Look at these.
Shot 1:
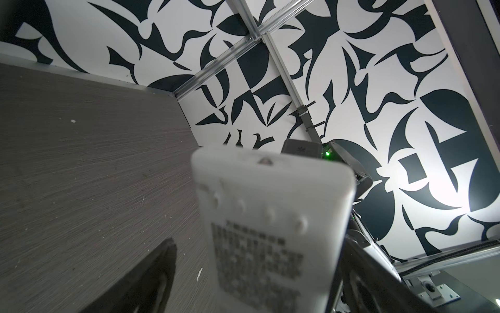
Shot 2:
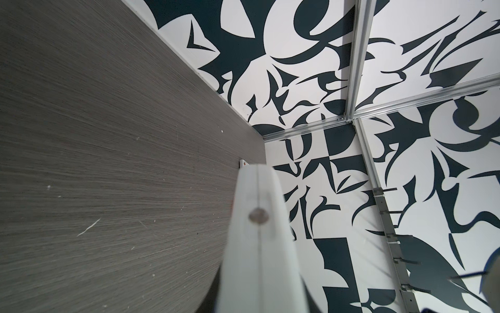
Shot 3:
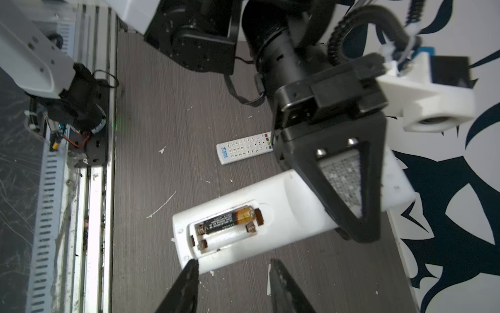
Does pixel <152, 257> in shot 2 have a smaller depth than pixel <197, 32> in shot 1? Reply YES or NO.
YES.
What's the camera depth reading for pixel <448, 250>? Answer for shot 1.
25.8 inches.
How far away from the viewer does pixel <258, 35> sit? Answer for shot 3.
6.6 inches.
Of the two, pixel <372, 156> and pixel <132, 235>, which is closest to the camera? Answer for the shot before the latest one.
Pixel <132, 235>.
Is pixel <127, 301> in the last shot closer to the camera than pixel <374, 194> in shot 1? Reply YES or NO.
YES.
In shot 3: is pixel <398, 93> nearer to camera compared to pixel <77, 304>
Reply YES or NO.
YES.
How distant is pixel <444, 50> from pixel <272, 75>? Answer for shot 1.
22.5 inches.
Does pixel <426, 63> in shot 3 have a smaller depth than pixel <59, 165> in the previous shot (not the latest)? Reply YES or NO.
YES.
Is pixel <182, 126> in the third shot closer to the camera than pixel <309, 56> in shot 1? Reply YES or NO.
YES.
